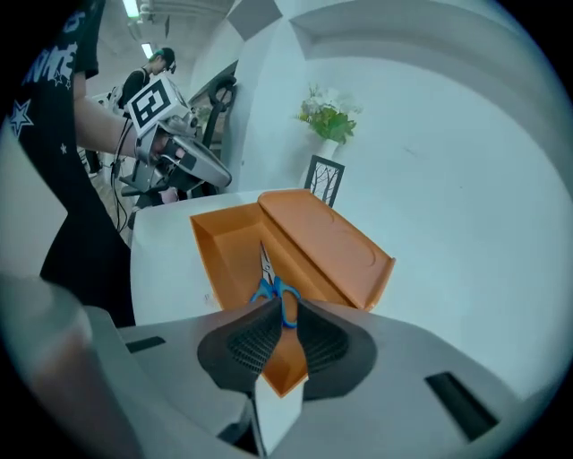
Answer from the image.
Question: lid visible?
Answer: yes

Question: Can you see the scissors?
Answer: yes

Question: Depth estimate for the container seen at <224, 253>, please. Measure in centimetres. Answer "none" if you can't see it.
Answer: approximately 21.9 centimeters

